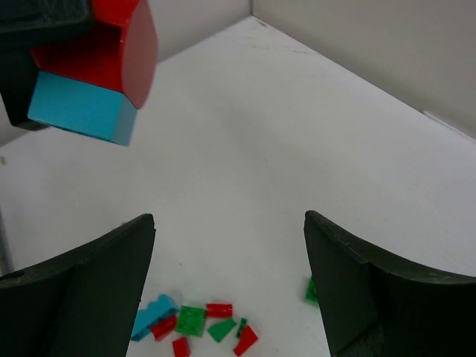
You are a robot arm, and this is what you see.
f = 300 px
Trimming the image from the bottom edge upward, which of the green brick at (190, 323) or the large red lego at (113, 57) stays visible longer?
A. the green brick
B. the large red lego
B.
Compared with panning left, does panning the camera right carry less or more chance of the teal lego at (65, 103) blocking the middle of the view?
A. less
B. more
A.
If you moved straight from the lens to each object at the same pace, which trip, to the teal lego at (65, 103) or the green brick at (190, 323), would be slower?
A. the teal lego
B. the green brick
B.
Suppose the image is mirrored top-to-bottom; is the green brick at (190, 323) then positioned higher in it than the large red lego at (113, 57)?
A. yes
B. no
A.
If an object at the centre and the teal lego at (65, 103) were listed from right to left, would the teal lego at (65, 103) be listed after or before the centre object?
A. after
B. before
A.
